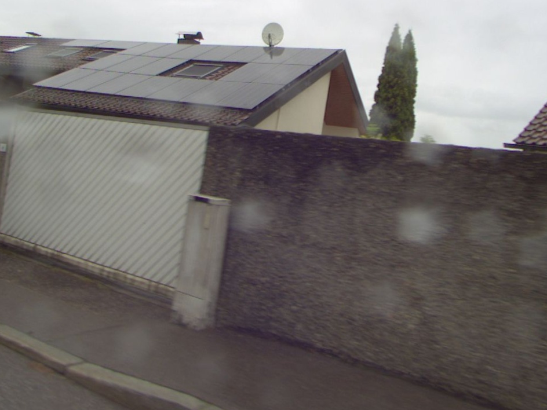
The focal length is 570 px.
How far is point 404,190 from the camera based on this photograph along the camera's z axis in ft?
14.7

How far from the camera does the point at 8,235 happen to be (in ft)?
25.0

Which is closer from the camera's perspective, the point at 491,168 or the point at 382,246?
the point at 491,168

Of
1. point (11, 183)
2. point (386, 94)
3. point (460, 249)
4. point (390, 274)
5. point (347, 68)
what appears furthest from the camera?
point (347, 68)

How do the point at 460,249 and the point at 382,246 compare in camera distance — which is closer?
the point at 460,249

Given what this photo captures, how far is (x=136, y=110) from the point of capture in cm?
1462

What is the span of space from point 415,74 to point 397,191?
1118cm

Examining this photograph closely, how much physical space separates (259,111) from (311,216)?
367 inches

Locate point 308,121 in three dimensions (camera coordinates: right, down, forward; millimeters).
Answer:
(1087, -2471, 17554)

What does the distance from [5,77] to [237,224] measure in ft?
65.6

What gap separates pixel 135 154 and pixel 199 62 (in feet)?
41.9

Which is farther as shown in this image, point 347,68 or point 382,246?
point 347,68

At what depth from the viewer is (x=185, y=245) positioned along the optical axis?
222 inches

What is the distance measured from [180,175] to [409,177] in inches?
104

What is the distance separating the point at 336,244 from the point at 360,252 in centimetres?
23

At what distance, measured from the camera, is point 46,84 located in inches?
680

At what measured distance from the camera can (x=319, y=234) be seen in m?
4.81

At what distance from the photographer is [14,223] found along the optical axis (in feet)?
24.9

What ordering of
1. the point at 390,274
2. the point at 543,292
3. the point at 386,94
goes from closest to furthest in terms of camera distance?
the point at 543,292 → the point at 390,274 → the point at 386,94

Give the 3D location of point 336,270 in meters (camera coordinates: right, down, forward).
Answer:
(0.51, 0.51, 4.71)

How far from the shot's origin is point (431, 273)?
4.28 m

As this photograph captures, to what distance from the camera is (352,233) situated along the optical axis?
4649mm

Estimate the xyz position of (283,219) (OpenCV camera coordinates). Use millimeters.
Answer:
(83, 118, 5017)
